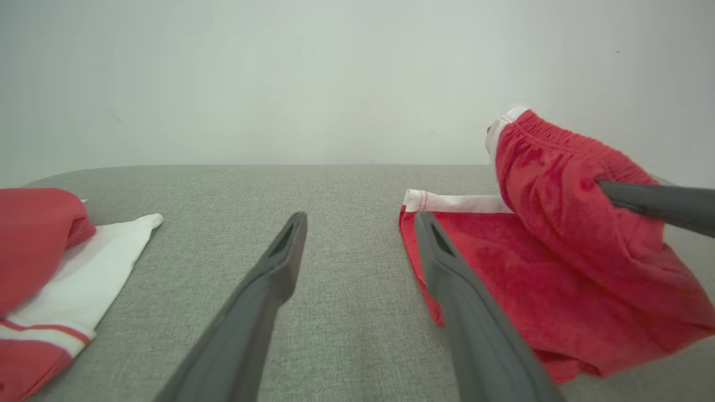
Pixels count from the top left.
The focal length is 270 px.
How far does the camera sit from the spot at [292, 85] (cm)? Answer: 46.8 centimetres
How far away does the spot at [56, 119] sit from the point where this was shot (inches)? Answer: 16.9 inches
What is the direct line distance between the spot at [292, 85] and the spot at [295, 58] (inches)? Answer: 1.7 inches
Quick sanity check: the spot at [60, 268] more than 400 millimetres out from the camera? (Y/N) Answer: N
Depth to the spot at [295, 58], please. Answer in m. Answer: 0.449 metres
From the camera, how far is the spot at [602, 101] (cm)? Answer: 58.3 centimetres
